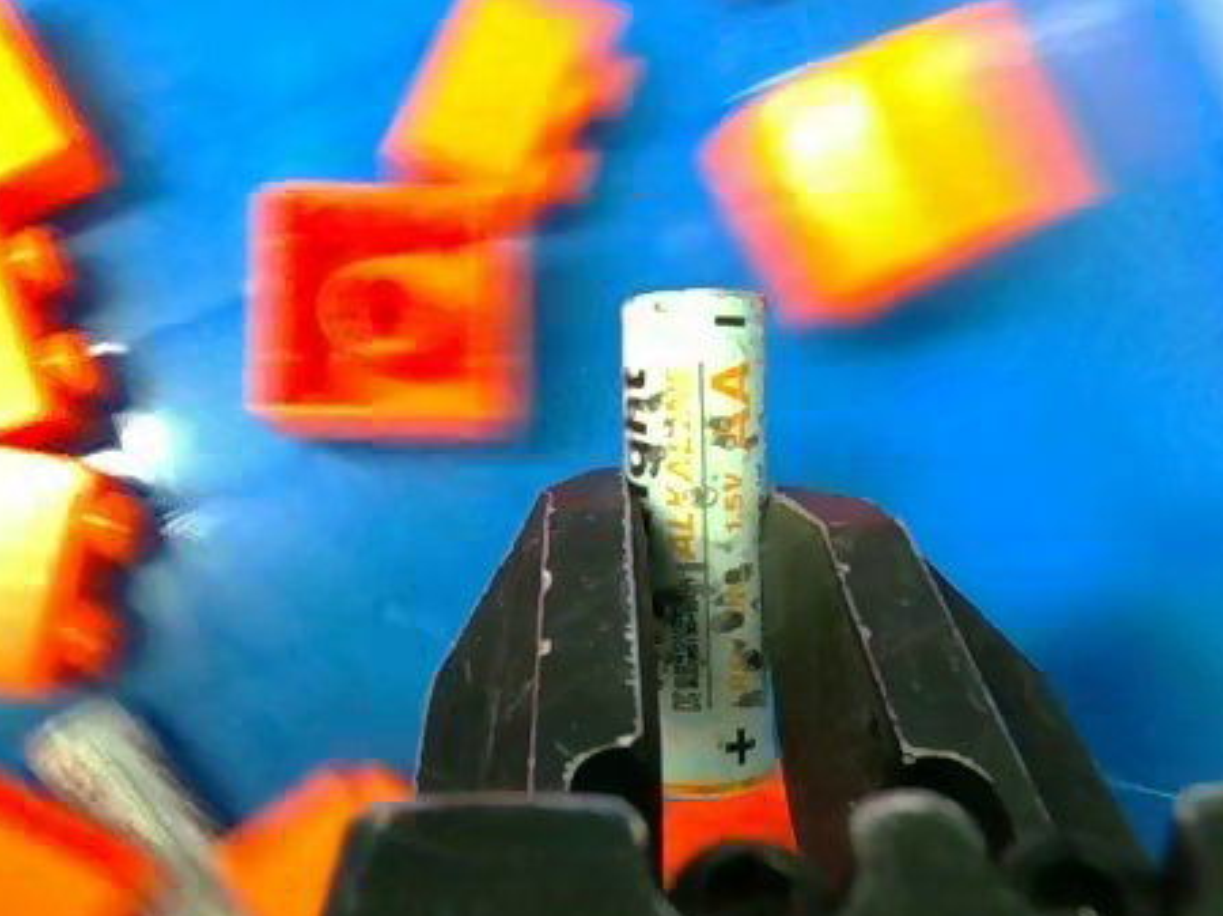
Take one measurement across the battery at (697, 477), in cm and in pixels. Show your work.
True size ≈ 4.9 cm
Endpoints: (690, 289), (709, 797)
Size in the image = √((709 - 690)² + (797 - 289)²) = 508 px
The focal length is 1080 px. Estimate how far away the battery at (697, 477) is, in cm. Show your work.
Distance from the camera = focal length × true size / size in the image = 1080 × 4.9 / 508 = 10.4 cm
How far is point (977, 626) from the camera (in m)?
0.08
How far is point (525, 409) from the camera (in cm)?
17.2
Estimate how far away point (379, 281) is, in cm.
16.2
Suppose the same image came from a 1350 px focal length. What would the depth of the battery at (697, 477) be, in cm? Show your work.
Distance from the camera = focal length × true size / size in the image = 1350 × 4.9 / 508 = 13.0 cm
